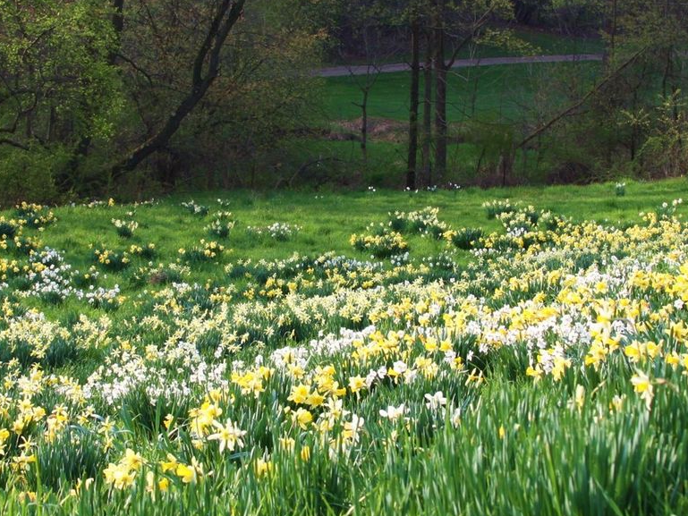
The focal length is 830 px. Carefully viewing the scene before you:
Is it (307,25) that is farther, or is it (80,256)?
(307,25)

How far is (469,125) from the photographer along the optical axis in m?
31.4

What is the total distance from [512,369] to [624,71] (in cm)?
3126

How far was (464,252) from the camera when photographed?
13.6m

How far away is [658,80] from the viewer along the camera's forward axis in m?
34.2

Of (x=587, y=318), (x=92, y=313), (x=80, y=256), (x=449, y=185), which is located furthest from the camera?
(x=449, y=185)

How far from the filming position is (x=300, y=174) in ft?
96.2

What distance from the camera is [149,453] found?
3.17m

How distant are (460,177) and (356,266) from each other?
1954 centimetres

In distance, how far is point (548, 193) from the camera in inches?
760

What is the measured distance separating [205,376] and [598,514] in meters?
3.30

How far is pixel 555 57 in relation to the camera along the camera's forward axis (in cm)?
3716

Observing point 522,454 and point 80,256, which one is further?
point 80,256

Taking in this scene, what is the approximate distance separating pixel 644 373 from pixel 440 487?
28.0 inches

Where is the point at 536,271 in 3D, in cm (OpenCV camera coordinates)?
(206, 14, 886)

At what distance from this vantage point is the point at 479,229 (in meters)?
14.6

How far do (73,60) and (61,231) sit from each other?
260 inches

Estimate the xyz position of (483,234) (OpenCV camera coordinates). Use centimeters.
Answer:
(245, -41, 1445)

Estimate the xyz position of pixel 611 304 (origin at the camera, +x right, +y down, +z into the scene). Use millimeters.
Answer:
(1349, 232, 4170)

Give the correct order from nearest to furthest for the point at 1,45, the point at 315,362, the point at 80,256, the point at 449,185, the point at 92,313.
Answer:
the point at 315,362, the point at 92,313, the point at 80,256, the point at 1,45, the point at 449,185

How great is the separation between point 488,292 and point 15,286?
6.78 m

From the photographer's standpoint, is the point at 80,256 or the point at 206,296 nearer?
the point at 206,296

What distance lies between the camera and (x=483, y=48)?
149ft
